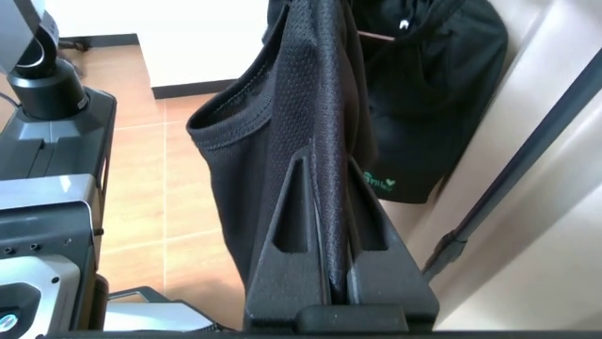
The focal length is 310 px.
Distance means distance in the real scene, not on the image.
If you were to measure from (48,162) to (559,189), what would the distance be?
2.435 feet

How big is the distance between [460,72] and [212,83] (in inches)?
70.03

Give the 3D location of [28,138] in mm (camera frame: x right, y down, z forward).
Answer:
(-407, -47, 452)

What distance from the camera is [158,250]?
48.56 inches

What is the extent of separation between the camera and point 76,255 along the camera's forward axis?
0.374 m

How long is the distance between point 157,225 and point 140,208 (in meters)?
0.131

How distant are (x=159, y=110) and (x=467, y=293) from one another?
1.798m

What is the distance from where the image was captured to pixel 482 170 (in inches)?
21.94

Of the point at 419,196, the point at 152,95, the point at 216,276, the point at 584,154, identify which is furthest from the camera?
the point at 152,95

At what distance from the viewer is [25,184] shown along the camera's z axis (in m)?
0.402

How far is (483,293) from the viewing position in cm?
64.6

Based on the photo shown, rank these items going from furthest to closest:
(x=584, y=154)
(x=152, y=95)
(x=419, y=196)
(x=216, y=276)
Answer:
(x=152, y=95), (x=216, y=276), (x=419, y=196), (x=584, y=154)

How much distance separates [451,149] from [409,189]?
13.3cm

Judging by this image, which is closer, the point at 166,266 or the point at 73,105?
the point at 73,105

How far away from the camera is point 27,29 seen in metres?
0.343

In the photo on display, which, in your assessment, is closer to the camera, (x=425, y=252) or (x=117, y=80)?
(x=425, y=252)

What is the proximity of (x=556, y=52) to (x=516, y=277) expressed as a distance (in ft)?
1.281

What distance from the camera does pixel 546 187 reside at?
0.452 meters

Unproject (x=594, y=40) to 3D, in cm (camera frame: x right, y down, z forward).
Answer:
(34.7, -15.2, 34.9)

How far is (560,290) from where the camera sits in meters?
0.475

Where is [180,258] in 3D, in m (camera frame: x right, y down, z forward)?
(-0.476, 0.357, 1.221)

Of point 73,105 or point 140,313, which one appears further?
point 140,313

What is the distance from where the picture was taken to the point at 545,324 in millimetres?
520
